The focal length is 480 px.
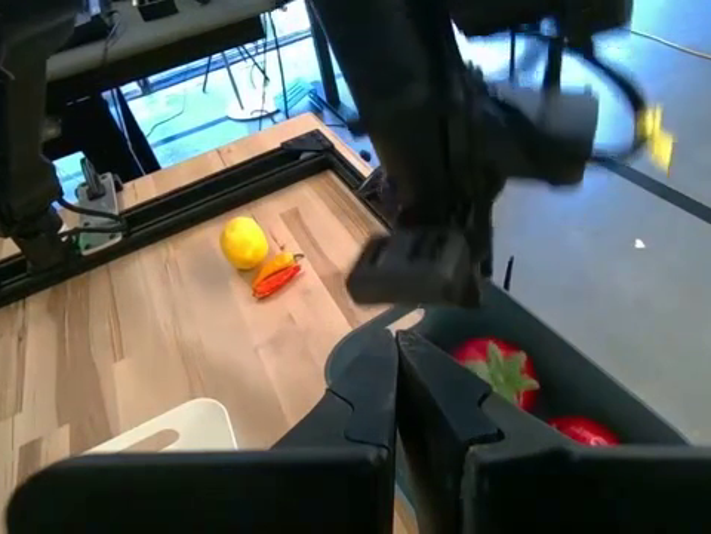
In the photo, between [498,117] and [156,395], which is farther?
[156,395]

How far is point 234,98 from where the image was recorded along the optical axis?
3.052 meters

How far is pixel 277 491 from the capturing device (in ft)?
0.113

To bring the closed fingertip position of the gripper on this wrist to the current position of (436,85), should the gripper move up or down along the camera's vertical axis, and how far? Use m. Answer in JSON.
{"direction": "up", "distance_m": 0.102}

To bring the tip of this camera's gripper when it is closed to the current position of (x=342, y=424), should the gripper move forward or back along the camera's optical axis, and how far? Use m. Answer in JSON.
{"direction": "back", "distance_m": 0.046}

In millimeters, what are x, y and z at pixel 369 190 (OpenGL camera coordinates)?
(17, 91, -576)

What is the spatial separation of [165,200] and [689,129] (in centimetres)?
231.5

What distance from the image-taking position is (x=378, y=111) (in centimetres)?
23.0

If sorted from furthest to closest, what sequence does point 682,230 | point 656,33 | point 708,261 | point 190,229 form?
point 656,33 → point 682,230 → point 708,261 → point 190,229

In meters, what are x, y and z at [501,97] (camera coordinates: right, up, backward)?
(0.074, 0.087, -0.245)

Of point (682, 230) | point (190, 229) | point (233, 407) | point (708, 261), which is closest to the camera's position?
point (233, 407)

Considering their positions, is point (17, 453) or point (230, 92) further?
point (230, 92)

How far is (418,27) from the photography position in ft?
0.681

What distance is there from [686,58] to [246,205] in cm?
291.5

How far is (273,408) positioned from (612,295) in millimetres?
1432

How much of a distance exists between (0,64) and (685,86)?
2.863 meters

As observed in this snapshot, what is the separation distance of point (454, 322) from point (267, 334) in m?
0.186

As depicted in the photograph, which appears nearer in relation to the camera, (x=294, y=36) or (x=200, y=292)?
(x=200, y=292)

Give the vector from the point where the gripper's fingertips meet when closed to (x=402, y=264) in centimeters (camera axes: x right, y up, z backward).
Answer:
(1.1, 2.0, -11.1)

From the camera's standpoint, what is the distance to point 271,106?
284.7 centimetres

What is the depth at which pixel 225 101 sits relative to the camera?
3.048m

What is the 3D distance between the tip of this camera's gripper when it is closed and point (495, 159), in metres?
0.169

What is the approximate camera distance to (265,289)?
0.503 metres

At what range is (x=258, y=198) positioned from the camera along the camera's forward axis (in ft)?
2.104

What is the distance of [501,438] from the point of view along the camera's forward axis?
0.061 metres

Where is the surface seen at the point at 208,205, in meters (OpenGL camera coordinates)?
(-0.192, 0.080, -0.624)

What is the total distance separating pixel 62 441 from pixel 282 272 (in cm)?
25.2
